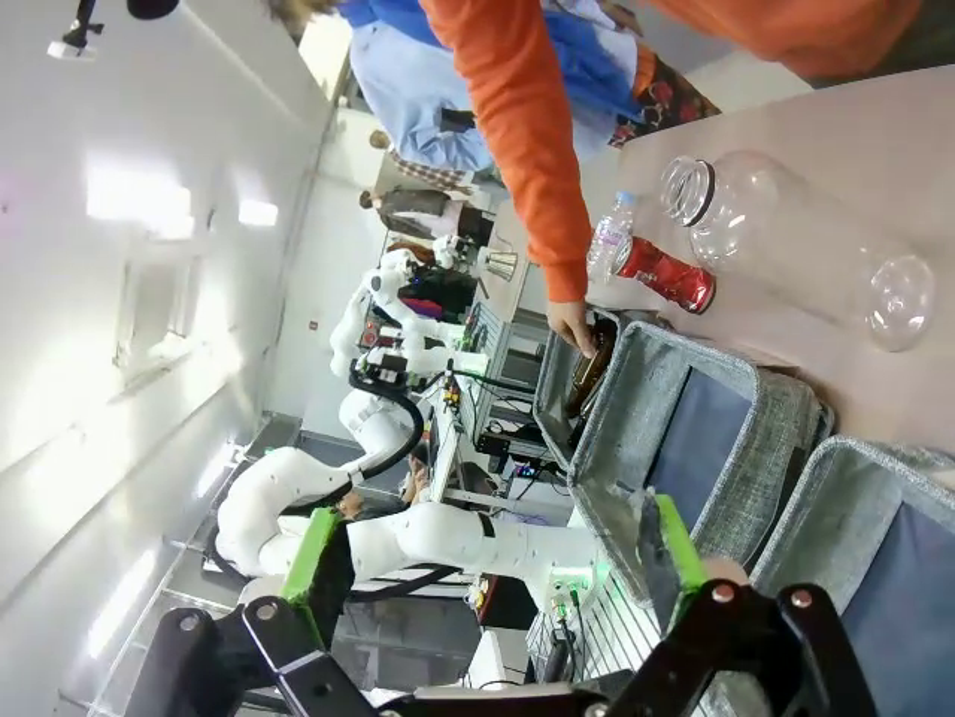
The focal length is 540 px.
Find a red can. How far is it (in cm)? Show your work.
Position in the image: (684, 284)
Endpoints: (655, 292), (673, 257)
Apparent span = √((673 - 655)² + (292 - 257)²) = 39 px
Real span ≈ 4.7 cm
Depth = focal length · real span / apparent span = 540 · 4.7 / 39 = 65.1 cm
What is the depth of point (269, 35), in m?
3.386
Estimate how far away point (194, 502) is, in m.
3.814
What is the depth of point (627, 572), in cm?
46.9
